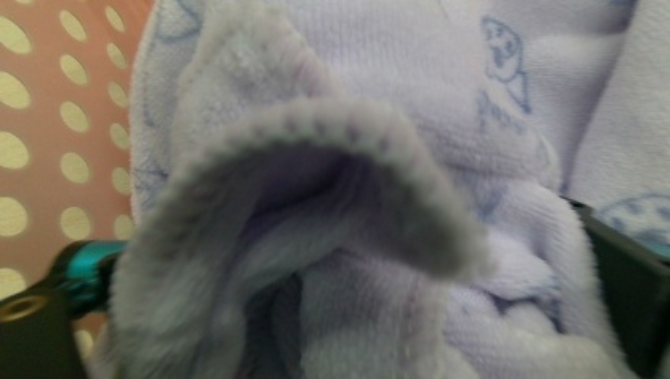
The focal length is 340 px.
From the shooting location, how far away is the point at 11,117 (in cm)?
8.4

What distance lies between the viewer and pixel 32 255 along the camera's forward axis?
0.264ft

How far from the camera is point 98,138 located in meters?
0.106

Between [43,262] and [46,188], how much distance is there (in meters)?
0.019

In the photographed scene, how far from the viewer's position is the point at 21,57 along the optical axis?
0.090 meters

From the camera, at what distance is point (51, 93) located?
0.095 m

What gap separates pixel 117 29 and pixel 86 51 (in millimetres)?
22

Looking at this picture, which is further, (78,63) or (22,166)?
(78,63)

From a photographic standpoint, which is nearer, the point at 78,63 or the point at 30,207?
the point at 30,207

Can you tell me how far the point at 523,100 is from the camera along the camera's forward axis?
0.337 feet

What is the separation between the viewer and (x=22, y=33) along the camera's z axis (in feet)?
0.301

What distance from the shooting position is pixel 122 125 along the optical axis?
0.117 m

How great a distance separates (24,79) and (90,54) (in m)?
0.027

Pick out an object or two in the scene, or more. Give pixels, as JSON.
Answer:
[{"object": "cloth", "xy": [380, 196]}]

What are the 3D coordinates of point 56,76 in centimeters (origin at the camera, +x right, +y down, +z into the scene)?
(-8.0, -3.2, 9.8)

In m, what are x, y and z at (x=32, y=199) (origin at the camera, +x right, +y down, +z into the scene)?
(-0.074, 0.003, 0.083)

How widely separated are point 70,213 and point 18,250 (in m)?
0.016
